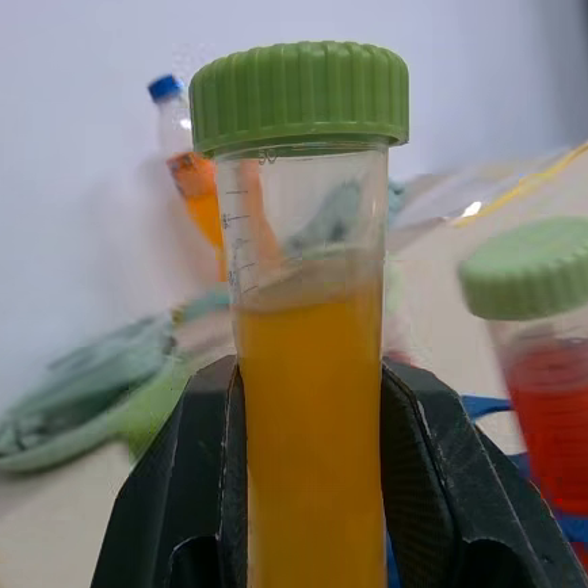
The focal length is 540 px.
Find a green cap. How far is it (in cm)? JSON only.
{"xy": [323, 91], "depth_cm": 7.0}
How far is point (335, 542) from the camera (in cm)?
8.9
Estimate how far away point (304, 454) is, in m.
0.085
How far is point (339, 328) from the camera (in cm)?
8.1
